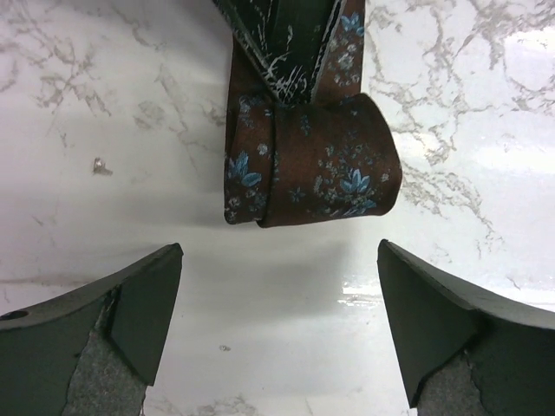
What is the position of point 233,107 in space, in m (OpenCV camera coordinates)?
(-0.021, -0.044, 0.147)

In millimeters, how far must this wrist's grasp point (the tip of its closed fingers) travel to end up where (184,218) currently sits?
48

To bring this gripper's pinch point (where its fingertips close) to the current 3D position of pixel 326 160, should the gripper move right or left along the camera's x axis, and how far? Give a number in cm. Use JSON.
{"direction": "right", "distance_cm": 1.8}

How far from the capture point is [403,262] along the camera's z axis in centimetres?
12.0

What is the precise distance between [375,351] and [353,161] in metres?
0.108

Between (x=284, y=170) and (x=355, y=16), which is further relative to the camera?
(x=355, y=16)

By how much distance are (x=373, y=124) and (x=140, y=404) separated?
0.424 feet

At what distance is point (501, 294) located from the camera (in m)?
0.189

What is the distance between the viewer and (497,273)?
188 millimetres

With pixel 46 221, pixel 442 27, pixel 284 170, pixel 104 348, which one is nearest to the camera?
pixel 104 348

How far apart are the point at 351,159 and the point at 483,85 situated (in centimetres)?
10.4

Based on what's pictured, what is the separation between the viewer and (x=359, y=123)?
136mm

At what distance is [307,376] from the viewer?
0.175 m

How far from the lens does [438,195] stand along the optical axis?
0.179 metres

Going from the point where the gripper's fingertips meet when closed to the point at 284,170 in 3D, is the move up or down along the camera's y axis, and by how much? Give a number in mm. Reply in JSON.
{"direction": "up", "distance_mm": 33}

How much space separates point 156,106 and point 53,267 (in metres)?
0.086

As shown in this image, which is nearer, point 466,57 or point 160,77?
point 160,77

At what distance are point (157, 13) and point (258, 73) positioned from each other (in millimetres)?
58

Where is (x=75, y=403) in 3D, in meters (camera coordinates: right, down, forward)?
(-0.046, 0.043, 0.075)

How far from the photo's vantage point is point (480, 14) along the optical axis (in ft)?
0.572

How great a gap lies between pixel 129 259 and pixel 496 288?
0.194 meters

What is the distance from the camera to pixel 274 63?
0.437ft

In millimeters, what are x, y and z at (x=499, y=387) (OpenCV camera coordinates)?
(44, 36, 68)

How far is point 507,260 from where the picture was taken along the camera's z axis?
0.188 m

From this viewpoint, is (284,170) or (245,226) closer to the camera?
(284,170)

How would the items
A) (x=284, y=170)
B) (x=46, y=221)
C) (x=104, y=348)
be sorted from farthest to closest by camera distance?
(x=46, y=221) → (x=284, y=170) → (x=104, y=348)

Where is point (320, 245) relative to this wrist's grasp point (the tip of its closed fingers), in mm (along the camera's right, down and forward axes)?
(20, -1, 21)
